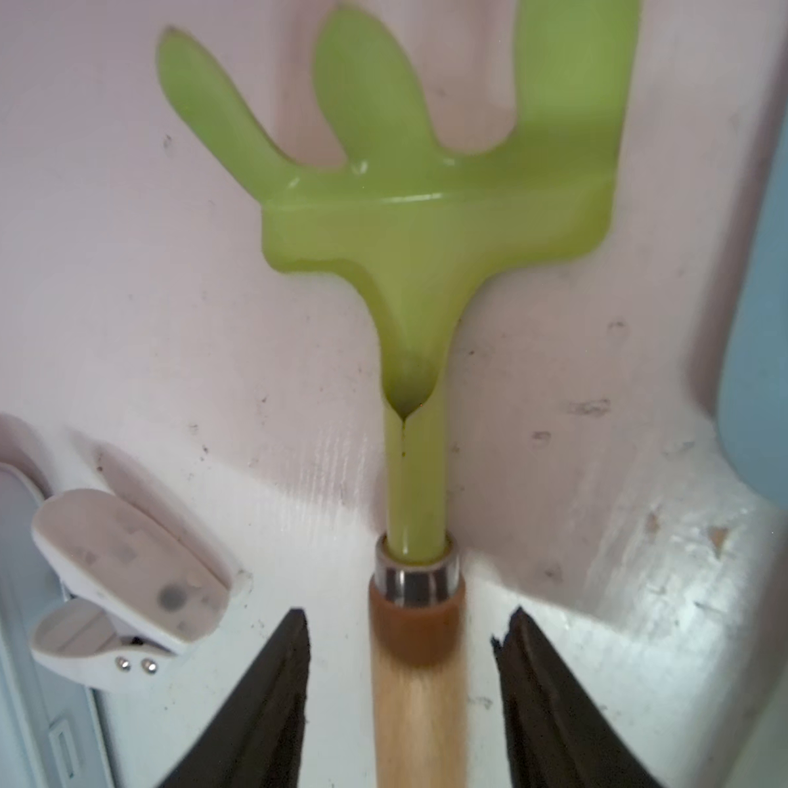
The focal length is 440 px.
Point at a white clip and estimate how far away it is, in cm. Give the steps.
Location: (149, 603)
Edge pixels: (37, 547), (182, 656)
Size in pixels = √((182 - 37)² + (656 - 547)²) = 181 px
True size ≈ 4.9 cm
Distance from the camera = focal length × true size / size in pixels = 440 × 4.9 / 181 = 11.9 cm
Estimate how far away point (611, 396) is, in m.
0.089
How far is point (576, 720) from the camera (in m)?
0.065
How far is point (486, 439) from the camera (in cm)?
9.9
